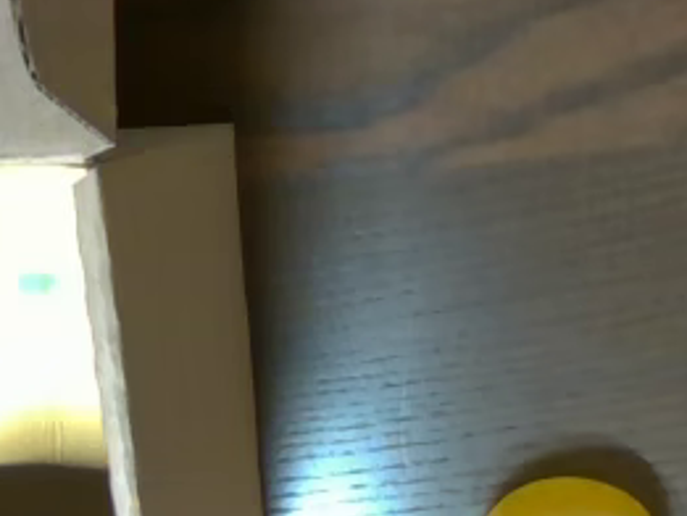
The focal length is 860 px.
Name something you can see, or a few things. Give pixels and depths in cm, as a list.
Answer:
- box wall [175,412]: 15.8 cm

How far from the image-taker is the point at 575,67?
21.3 centimetres

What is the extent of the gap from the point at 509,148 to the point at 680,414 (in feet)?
0.290

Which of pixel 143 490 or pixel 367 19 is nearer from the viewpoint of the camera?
pixel 143 490

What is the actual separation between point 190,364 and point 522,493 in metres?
0.112

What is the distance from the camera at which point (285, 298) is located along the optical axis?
23.2 cm

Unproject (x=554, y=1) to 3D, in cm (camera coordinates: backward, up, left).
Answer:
(-21.0, 6.3, -5.2)

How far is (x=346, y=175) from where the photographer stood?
0.223 meters

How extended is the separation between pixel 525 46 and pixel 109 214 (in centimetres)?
12.5

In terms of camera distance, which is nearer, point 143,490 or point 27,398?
point 143,490

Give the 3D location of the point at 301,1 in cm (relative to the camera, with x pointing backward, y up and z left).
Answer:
(-21.5, 6.3, 1.0)

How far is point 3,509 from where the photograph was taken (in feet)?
0.820

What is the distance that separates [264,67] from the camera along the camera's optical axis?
219 millimetres

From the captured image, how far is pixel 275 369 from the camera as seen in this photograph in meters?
0.236

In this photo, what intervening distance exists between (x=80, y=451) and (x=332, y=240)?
0.088 meters

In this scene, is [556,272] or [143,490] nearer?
[143,490]

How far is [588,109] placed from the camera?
0.215 meters

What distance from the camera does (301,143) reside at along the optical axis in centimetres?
22.2
